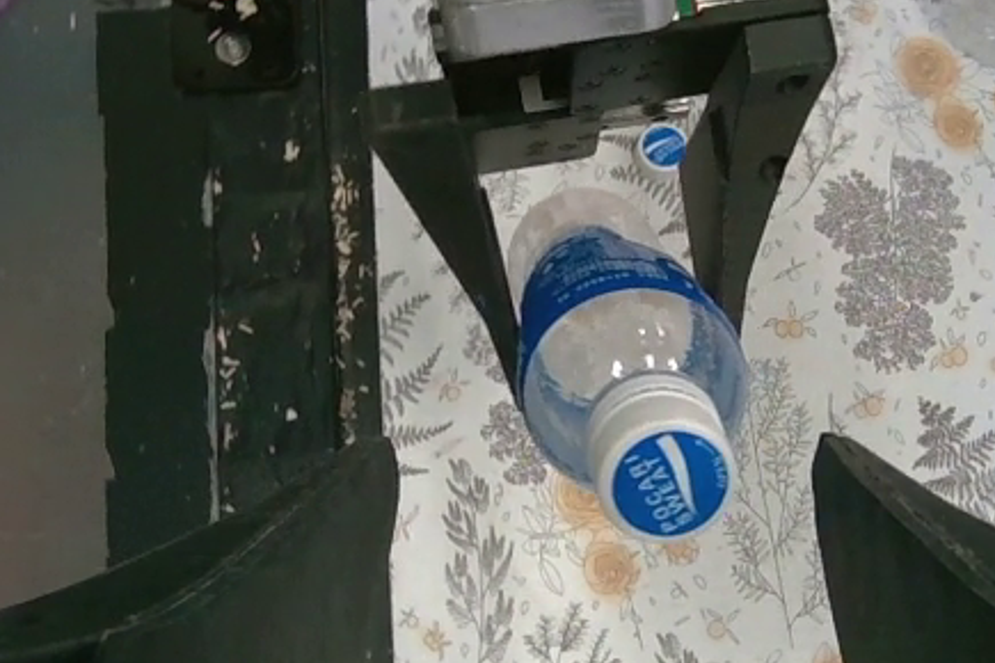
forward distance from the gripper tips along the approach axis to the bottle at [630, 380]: 4.2 centimetres.
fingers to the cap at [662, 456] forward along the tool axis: 1.9 centimetres.
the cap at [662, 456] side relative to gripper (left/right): Right.
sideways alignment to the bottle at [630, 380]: Right 0.5 centimetres.
